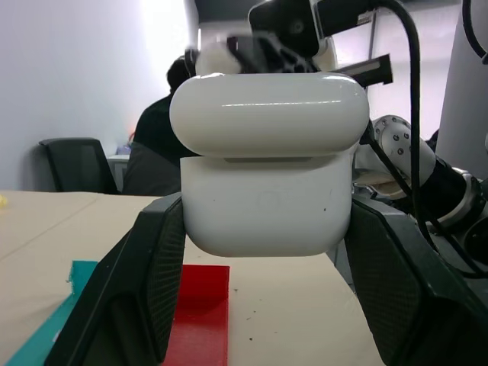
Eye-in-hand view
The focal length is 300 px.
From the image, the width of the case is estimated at 0.05 meters.
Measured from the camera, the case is 0.08 meters away.
